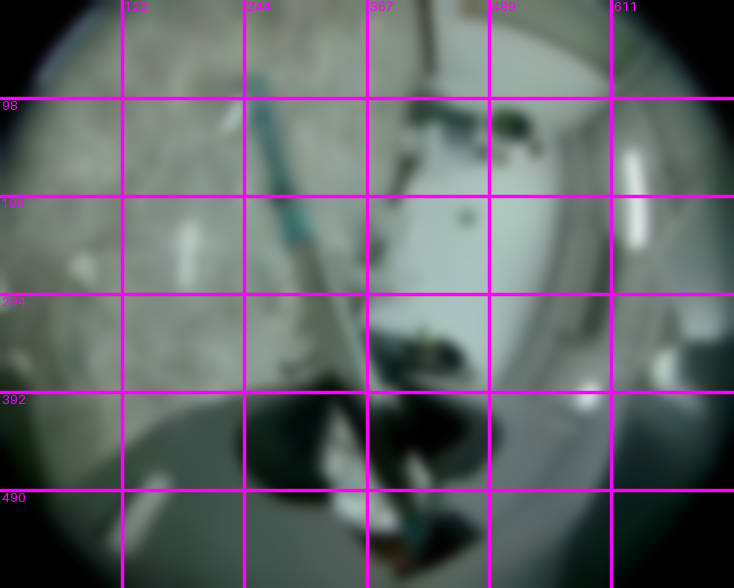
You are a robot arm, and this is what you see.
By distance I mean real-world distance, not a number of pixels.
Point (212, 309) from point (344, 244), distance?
3.8 feet.

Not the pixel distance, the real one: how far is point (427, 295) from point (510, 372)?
5.7 feet.

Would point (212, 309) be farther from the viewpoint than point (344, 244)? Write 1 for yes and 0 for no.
0

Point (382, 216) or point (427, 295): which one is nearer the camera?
Point (382, 216).

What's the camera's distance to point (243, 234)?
2.0 feet.

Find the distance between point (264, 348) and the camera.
3.2 feet.

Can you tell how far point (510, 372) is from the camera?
6.5 feet.

